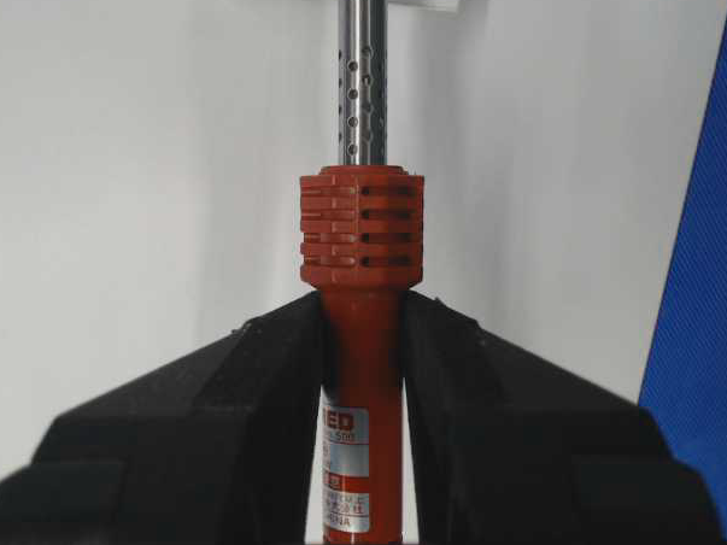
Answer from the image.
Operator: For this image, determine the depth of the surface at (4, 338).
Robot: The surface at (4, 338) sits about 20.5 centimetres away.
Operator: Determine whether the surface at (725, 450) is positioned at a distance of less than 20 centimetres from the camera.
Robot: no
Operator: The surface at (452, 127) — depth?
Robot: Close to 21.6 centimetres.
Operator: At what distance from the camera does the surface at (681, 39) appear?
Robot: 22.5 centimetres, roughly.
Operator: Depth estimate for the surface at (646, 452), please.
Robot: The depth is 7.8 centimetres.
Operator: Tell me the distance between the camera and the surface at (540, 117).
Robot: The depth is 22.2 centimetres.
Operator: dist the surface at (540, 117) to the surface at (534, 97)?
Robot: Roughly 0.6 centimetres in a straight line.
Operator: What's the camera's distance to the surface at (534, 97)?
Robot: Around 21.9 centimetres.
